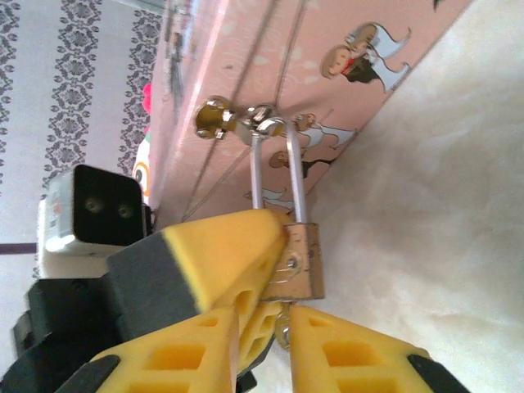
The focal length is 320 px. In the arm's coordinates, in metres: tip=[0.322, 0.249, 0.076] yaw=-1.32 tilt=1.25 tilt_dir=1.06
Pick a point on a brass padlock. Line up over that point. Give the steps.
Brass padlock: at (306, 260)
Going straight down, the gripper lands at: (426, 312)
Offset right in the picture ≈ 0.000 m
Offset up in the picture ≈ 0.017 m
Picture right, in the arm's axes = (cos(yaw), sin(yaw)) = (cos(-1.32), sin(-1.32)) = (0.248, -0.969)
Picture up, in the arm's axes = (-sin(yaw), cos(yaw)) = (0.969, 0.248)
Move = offset right × picture right + offset up × picture up = 0.000 × (0.248, -0.969) + 0.017 × (0.969, 0.248) = (0.016, 0.004) m
Goal = tip + move = (0.322, 0.249) + (0.016, 0.004) = (0.338, 0.253) m
Length of the move = √(0.016² + 0.004²) = 0.016 m
Lined up before moving (within 0.02 m)? 0.016 < 0.02, so yes
